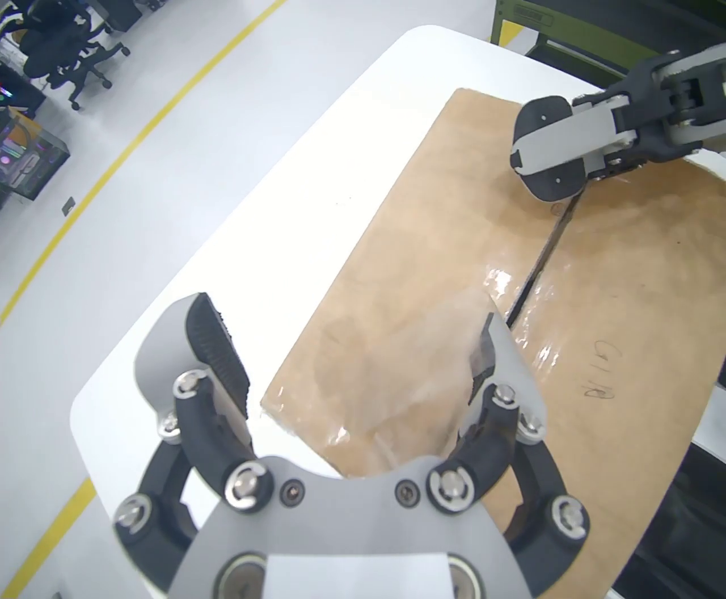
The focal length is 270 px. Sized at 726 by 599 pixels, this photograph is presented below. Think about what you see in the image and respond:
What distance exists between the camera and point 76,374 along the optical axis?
4.279 feet

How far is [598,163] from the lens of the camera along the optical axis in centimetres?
14.3

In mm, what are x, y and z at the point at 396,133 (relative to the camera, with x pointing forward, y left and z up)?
(425, -70, 270)

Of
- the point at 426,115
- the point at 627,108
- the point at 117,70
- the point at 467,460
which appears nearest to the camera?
the point at 467,460

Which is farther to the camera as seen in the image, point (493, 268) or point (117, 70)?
point (117, 70)

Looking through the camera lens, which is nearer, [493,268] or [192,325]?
[192,325]

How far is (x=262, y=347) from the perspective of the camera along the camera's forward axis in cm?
39.7

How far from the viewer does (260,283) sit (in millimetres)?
426

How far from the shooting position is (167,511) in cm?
6.6

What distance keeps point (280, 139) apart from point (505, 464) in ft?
5.340

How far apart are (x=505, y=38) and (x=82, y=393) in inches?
79.32

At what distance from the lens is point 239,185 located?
1.356m

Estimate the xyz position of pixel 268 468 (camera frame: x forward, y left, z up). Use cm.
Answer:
(6.2, 2.0, -3.9)

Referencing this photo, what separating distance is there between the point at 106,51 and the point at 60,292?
216.2 centimetres

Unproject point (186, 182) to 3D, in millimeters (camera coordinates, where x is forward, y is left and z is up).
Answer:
(1454, 912, 662)

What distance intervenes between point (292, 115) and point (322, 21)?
759mm

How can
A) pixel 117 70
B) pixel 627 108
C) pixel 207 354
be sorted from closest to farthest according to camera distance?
pixel 207 354, pixel 627 108, pixel 117 70

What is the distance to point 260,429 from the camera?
1.210 ft

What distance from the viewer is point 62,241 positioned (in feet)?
5.299

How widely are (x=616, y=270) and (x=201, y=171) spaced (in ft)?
5.817

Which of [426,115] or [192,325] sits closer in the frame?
[192,325]

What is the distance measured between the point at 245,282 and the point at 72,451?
1596 mm

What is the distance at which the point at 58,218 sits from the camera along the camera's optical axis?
169.5 cm
